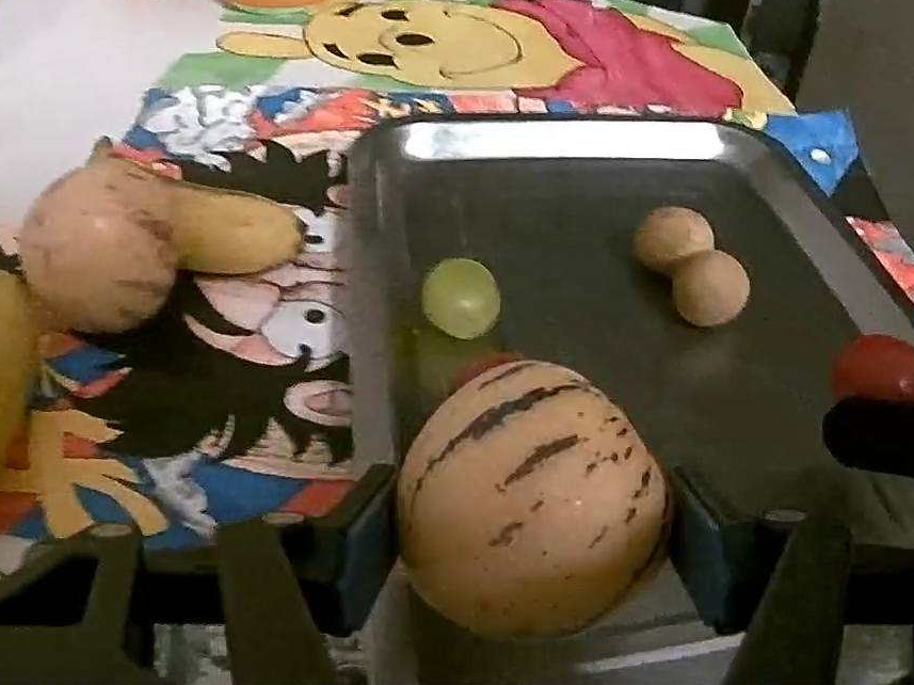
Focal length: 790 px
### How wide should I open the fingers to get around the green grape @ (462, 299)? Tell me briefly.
The green grape @ (462, 299) has a width of 25 mm.

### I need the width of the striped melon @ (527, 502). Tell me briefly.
The width across the striped melon @ (527, 502) works out to 47 mm.

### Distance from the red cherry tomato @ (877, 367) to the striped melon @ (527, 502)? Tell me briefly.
distance from the striped melon @ (527, 502) to the red cherry tomato @ (877, 367) is roughly 119 mm

